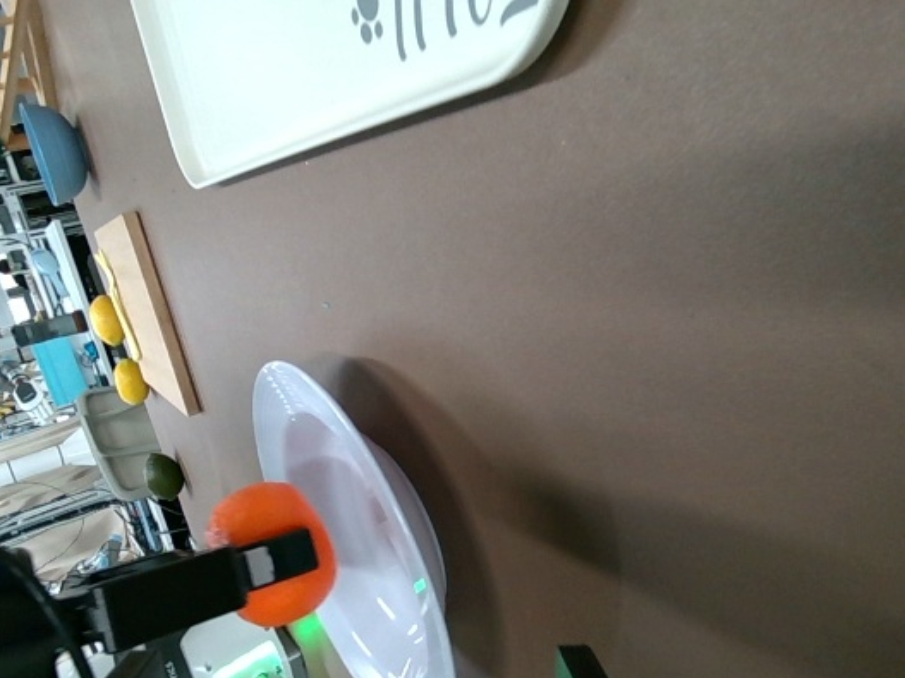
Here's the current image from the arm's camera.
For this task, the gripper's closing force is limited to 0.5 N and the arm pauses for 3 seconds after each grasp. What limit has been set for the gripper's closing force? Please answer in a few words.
0.5 N

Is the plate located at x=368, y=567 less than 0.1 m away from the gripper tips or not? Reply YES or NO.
NO

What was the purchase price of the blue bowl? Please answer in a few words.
Cannot tell from the photo.

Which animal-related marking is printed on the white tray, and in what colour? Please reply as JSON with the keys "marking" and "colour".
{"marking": "paw print", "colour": "grey"}

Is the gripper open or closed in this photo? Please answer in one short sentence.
The gripper appears to be open.

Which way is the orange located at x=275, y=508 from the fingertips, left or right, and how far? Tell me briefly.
From here, 0.054 m to the left.

